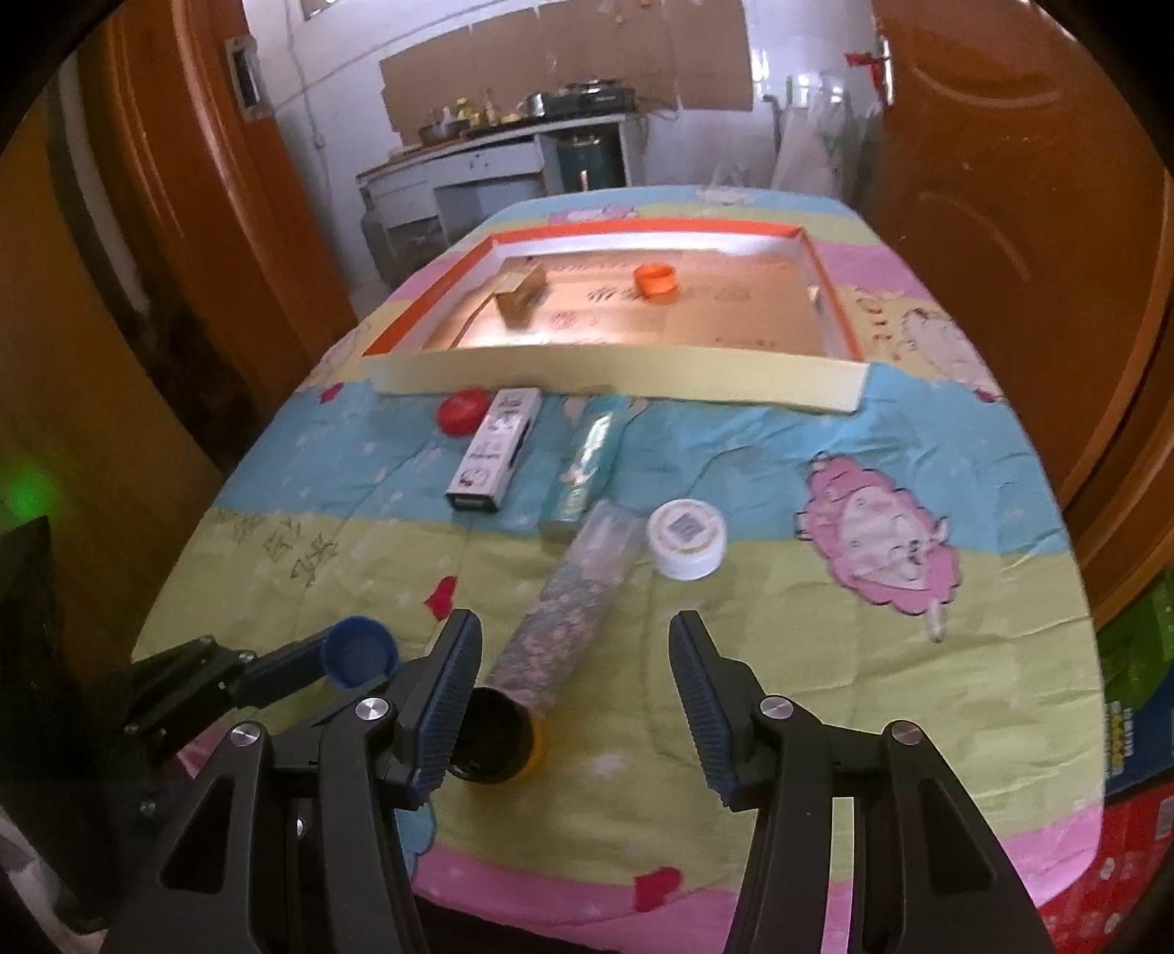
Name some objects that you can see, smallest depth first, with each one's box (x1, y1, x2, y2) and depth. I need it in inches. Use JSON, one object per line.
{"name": "white round container", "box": [646, 498, 727, 581], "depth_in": 6.4}
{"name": "teal box", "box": [539, 395, 630, 541], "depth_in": 7.8}
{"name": "white and black box", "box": [446, 388, 542, 513], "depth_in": 8.0}
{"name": "red ball", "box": [437, 388, 493, 437], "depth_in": 9.3}
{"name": "orange ring", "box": [633, 263, 678, 299], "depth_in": 11.4}
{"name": "small brown box", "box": [493, 264, 547, 327], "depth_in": 11.9}

